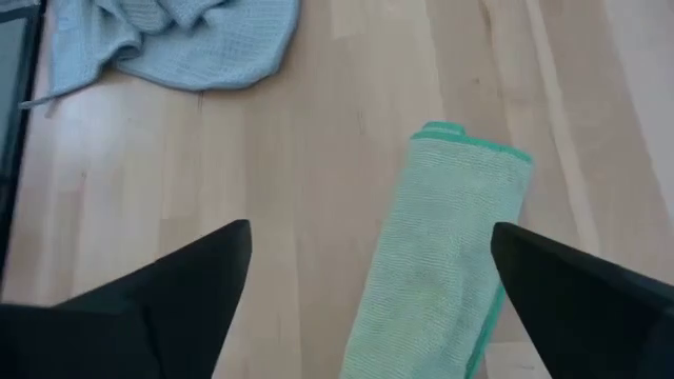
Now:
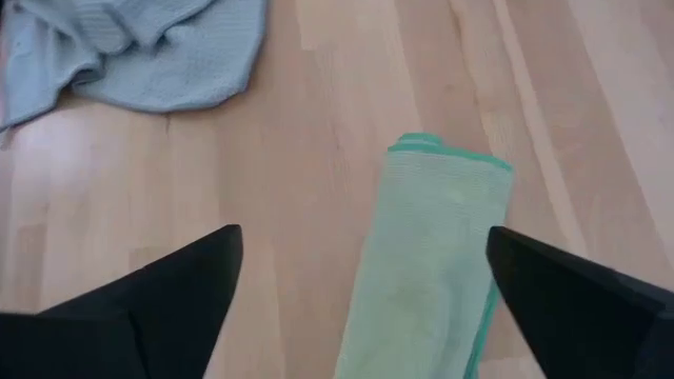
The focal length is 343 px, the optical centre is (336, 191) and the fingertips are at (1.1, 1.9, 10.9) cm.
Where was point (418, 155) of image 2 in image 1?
[441, 143]
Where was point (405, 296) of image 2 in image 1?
[420, 277]
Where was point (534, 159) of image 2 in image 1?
[554, 153]
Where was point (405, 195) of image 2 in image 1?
[426, 180]
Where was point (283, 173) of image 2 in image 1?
[308, 155]
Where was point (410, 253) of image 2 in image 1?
[427, 236]
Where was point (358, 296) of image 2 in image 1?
[374, 275]
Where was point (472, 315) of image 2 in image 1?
[484, 297]
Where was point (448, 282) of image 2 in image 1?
[463, 264]
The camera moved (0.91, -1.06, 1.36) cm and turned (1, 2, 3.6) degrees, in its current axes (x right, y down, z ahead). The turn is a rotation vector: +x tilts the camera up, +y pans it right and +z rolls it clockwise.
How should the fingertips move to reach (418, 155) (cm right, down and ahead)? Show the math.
Match in image 1: (441, 143)
Lens distortion: small, but there's too little parallax to triangulate reliably
Estimated depth ≈ 25.3 cm
Right of the camera = (x − centre x) × depth / focal length = (418 − 336) × 25.3 / 343 = 6.0 cm
Down from the camera = (y − centre y) × depth / focal length = (155 − 191) × 25.3 / 343 = -2.7 cm
From the fingertips = (right, down, depth) − fingertips = (6.0, -2.7, 25.3) − (1.1, 1.9, 10.9) = (4.9, -4.6, 14.4) cm
Between the fingers? no
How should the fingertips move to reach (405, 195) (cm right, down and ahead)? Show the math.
Match in image 1: (426, 180)
Lens distortion: small
Corrected for the turn = (426, 180) rotated by (-1, -2, -3.6) degrees = (413, 181)
Parallax in y = 181 − 195 = -14 px
Pixels from centre = 181 − 191 = -10 px
Depth = (focal length × move down − pixels from centre × move ahead) / parallax = (343 × (-1.06) − (-10) × 1.36) / (-14) = (-363.58 − (-13.6)) / (-14) = -349.98 / (-14) = 25.0 cm
Right of the camera = (x − centre x) × depth / focal length = (405 − 336) × 25.0 / 343 = 5.0 cm
Down from the camera = (y − centre y) × depth / focal length = (195 − 191) × 25.0 / 343 = 0.3 cm
From the fingertips = (right, down, depth) − fingertips = (5.0, 0.3, 25.0) − (1.1, 1.9, 10.9) = (3.9, -1.6, 14.1) cm
Between the fingers? no
